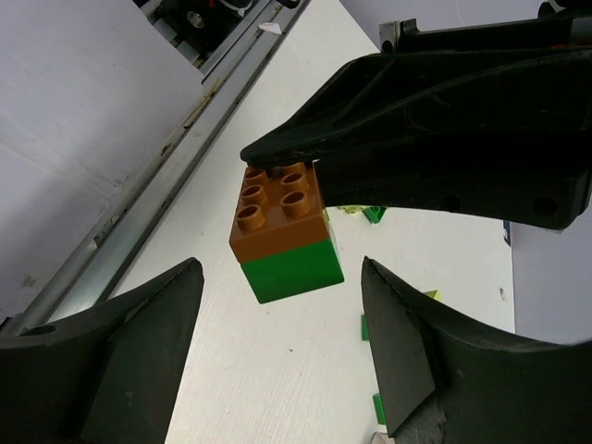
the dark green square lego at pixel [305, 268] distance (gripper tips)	29 millimeters
